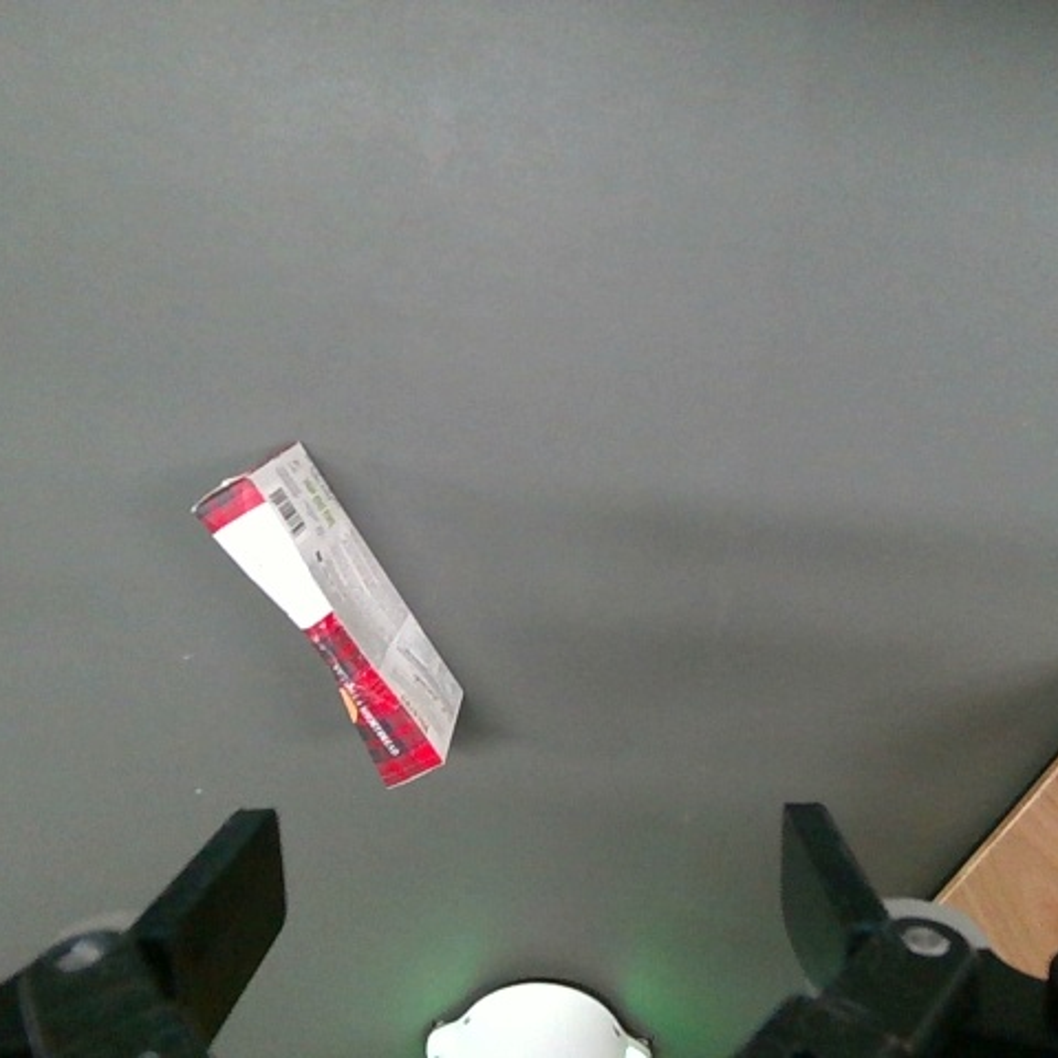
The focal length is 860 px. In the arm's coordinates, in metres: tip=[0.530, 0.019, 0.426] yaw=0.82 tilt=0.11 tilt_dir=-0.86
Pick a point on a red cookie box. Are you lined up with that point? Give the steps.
Red cookie box: at (331, 613)
Where the gripper would land: (573, 445)
Offset right in the image ≈ -0.140 m
Offset up in the image ≈ -0.081 m
Image right, in the arm's axes = (cos(yaw), sin(yaw)) = (cos(0.82), sin(0.82)) = (0.682, 0.731)
Image up, in the arm's axes = (-sin(yaw), cos(yaw)) = (-0.731, 0.682)
Move = offset right × image right + offset up × image up = -0.140 × (0.682, 0.731) + (-0.081) × (-0.731, 0.682) = (-0.036, -0.158) m
New position = tip + move = (0.530, 0.019) + (-0.036, -0.158) = (0.494, -0.139) m
Distance to move = √((-0.036)² + (-0.158)²) = 0.162 m
Lined up (within 0.02 m)? 0.162 ≥ 0.02, so no
